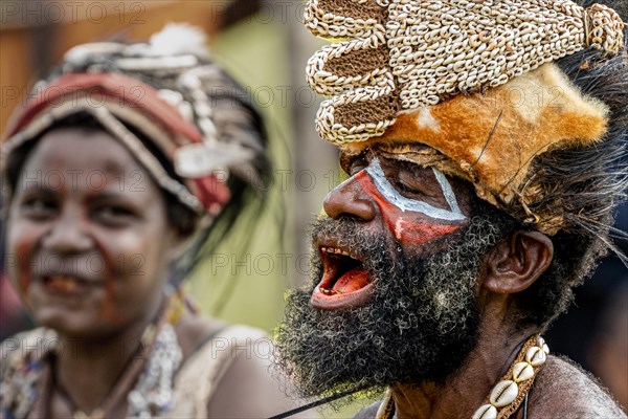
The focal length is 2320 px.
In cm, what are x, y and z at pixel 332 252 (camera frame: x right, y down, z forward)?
(5, 12, 645)

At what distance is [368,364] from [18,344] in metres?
5.23

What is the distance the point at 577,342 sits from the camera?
11.4 meters

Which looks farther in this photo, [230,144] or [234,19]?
[234,19]

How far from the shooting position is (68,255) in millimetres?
10000

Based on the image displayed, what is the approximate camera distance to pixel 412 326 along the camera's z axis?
627cm

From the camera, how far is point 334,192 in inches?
252

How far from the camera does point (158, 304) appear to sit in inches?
416

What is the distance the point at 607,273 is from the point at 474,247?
4851 mm

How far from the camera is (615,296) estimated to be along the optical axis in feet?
36.0

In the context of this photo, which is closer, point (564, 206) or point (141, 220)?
point (564, 206)

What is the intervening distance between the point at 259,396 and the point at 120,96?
65.7 inches

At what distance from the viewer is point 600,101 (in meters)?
6.27

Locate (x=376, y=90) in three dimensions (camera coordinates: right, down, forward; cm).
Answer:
(17, -32, 631)

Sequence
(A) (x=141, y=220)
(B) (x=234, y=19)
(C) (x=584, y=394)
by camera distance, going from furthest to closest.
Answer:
1. (B) (x=234, y=19)
2. (A) (x=141, y=220)
3. (C) (x=584, y=394)

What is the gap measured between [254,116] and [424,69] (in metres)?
5.36

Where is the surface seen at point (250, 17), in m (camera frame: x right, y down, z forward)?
(-0.55, -1.66, 20.02)

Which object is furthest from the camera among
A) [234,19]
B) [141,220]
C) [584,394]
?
[234,19]

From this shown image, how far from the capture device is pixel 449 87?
6.20m

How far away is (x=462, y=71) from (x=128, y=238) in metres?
4.22

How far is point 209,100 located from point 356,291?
505 centimetres

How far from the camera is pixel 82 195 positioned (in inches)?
396
